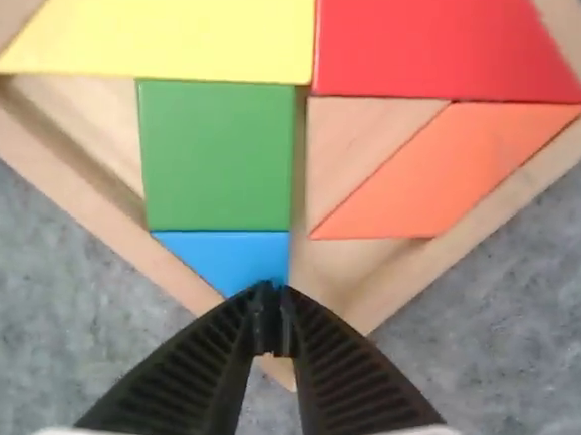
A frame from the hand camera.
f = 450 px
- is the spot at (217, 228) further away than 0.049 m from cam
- Yes.
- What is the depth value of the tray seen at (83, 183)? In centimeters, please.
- Somewhere near 11.0 cm.
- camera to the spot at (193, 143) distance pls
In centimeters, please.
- About 10.9 cm.
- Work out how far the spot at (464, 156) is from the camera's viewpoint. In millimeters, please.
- I'd estimate 117 mm.
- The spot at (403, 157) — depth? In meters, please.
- I'd estimate 0.116 m.
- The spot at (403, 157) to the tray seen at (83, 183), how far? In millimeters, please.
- Straight line: 79 mm.
